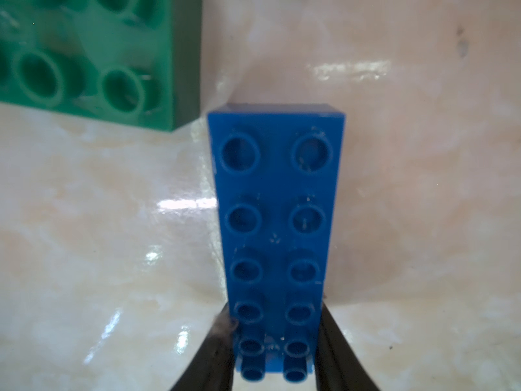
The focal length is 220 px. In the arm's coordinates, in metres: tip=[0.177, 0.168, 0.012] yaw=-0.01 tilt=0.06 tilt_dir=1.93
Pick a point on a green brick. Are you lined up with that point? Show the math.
Green brick: at (95, 59)
Spot straight below the gripper: (270, 317)
Gap right in the picture ~ -0.036 m
Gap up in the picture ~ 0.091 m
Picture right, in the arm's axes = (cos(yaw), sin(yaw)) = (cos(-0.01), sin(-0.01)) = (1.000, -0.010)
Picture up, in the arm's axes = (-sin(yaw), cos(yaw)) = (0.010, 1.000)
Move = gap right * picture right + gap up * picture up = -0.036 * (1.000, -0.010) + 0.091 * (0.010, 1.000) = (-0.035, 0.091) m
Target = tip + move = (0.177, 0.168) + (-0.035, 0.091) = (0.142, 0.259) m
Distance to move = sqrt((-0.035)**2 + 0.091**2) = 0.097 m
Lined up (within 0.02 m)? 0.097 >= 0.02, so no
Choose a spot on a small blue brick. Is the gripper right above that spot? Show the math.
Small blue brick: at (280, 315)
Spot straight below the gripper: (270, 317)
Gap right in the picture ~ 0.004 m
Gap up in the picture ~ 0.015 m
Picture right, in the arm's axes = (cos(yaw), sin(yaw)) = (cos(-0.01), sin(-0.01)) = (1.000, -0.010)
Picture up, in the arm's axes = (-sin(yaw), cos(yaw)) = (0.010, 1.000)
Move = gap right * picture right + gap up * picture up = 0.004 * (1.000, -0.010) + 0.015 * (0.010, 1.000) = (0.004, 0.015) m
Target = tip + move = (0.177, 0.168) + (0.004, 0.015) = (0.181, 0.183) m
Distance to move = sqrt(0.004**2 + 0.015**2) = 0.016 m
Lined up (within 0.02 m)? 0.016 < 0.02, so yes
